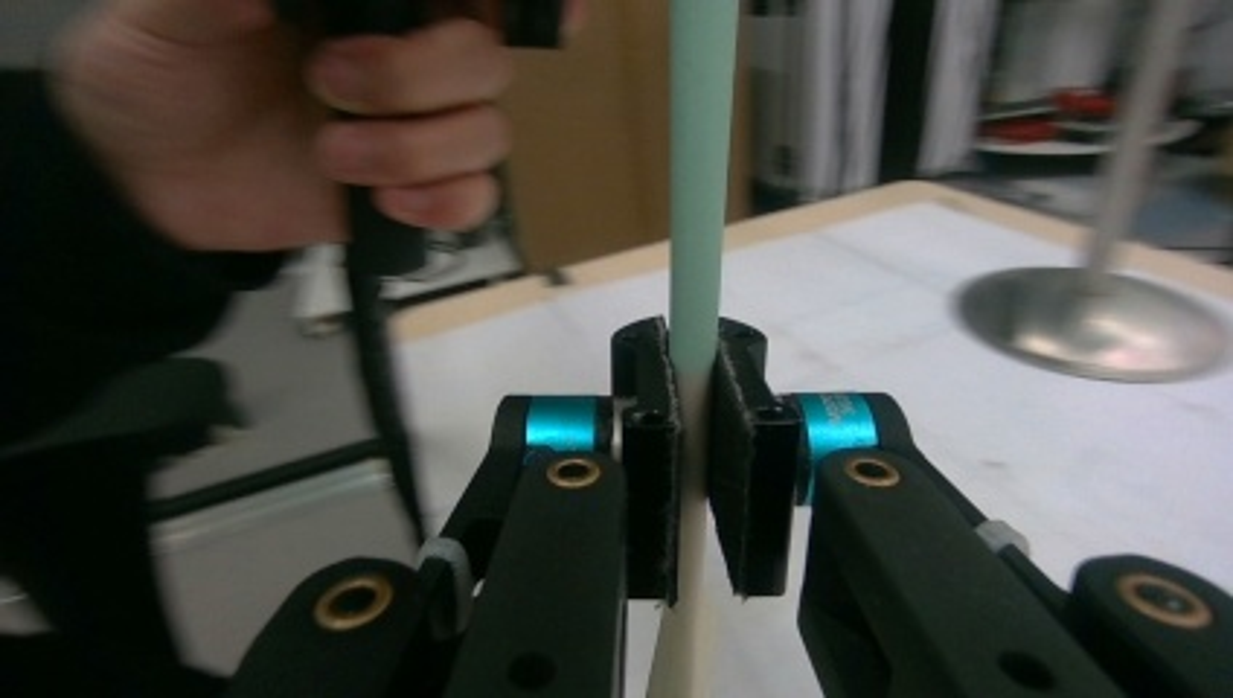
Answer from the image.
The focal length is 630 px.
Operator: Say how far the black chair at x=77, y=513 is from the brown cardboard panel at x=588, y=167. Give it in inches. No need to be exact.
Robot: 65
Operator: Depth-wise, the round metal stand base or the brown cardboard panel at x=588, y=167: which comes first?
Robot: round metal stand base
